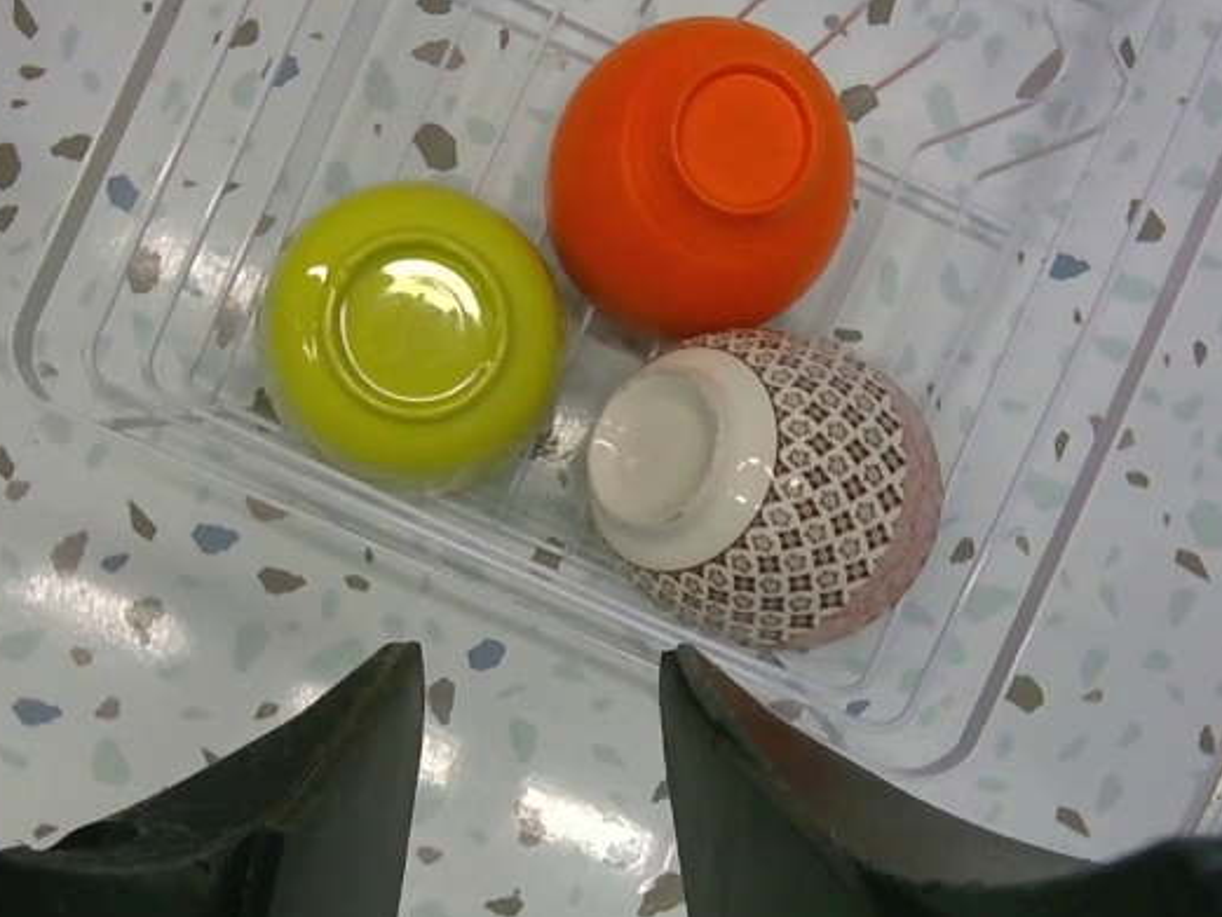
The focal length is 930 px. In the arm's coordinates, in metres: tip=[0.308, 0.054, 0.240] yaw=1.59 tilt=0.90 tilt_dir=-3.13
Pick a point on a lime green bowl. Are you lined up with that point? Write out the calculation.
Lime green bowl: at (411, 313)
Where the gripper would land if lowered vertically: (535, 608)
Gap right in the picture ≈ -0.040 m
Gap up in the picture ≈ 0.097 m
Picture right, in the arm's axes = (cos(yaw), sin(yaw)) = (cos(1.59), sin(1.59)) = (-0.019, 1.000)
Picture up, in the arm's axes = (-sin(yaw), cos(yaw)) = (-1.000, -0.019)
Move = gap right × picture right + gap up × picture up = -0.040 × (-0.019, 1.000) + 0.097 × (-1.000, -0.019) = (-0.096, -0.042) m
New position = tip + move = (0.308, 0.054) + (-0.096, -0.042) = (0.212, 0.012) m
Length of the move = √((-0.096)² + (-0.042)²) = 0.105 m
Lined up (within 0.02 m)? 0.105 ≥ 0.02, so no
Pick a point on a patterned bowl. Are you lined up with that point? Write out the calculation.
Patterned bowl: at (765, 472)
Where the gripper would land if lowered vertically: (535, 608)
Gap right in the picture ≈ 0.069 m
Gap up in the picture ≈ 0.046 m
Picture right, in the arm's axes = (cos(yaw), sin(yaw)) = (cos(1.59), sin(1.59)) = (-0.019, 1.000)
Picture up, in the arm's axes = (-sin(yaw), cos(yaw)) = (-1.000, -0.019)
Move = gap right × picture right + gap up × picture up = 0.069 × (-0.019, 1.000) + 0.046 × (-1.000, -0.019) = (-0.047, 0.068) m
New position = tip + move = (0.308, 0.054) + (-0.047, 0.068) = (0.261, 0.122) m
Length of the move = √((-0.047)² + 0.068²) = 0.083 m
Lined up (within 0.02 m)? 0.083 ≥ 0.02, so no
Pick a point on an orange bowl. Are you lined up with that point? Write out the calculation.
Orange bowl: at (702, 167)
Where the gripper would land if lowered vertically: (535, 608)
Gap right in the picture ≈ 0.052 m
Gap up in the picture ≈ 0.143 m
Picture right, in the arm's axes = (cos(yaw), sin(yaw)) = (cos(1.59), sin(1.59)) = (-0.019, 1.000)
Picture up, in the arm's axes = (-sin(yaw), cos(yaw)) = (-1.000, -0.019)
Move = gap right × picture right + gap up × picture up = 0.052 × (-0.019, 1.000) + 0.143 × (-1.000, -0.019) = (-0.144, 0.049) m
New position = tip + move = (0.308, 0.054) + (-0.144, 0.049) = (0.164, 0.103) m
Length of the move = √((-0.144)² + 0.049²) = 0.152 m
Lined up (within 0.02 m)? 0.152 ≥ 0.02, so no
